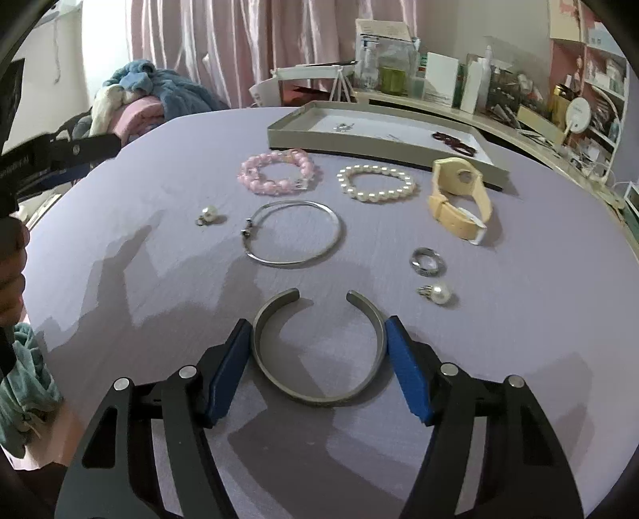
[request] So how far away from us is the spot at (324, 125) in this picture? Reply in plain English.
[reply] About 354 mm.
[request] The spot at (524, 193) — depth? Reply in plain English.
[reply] That's 235 mm.
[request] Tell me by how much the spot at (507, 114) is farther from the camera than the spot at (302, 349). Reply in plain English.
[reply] 484 mm farther.
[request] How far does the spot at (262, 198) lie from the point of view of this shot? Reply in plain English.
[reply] About 212 mm.
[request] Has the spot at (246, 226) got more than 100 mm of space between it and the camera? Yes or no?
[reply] yes
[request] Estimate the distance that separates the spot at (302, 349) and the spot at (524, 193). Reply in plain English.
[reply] roughly 334 mm
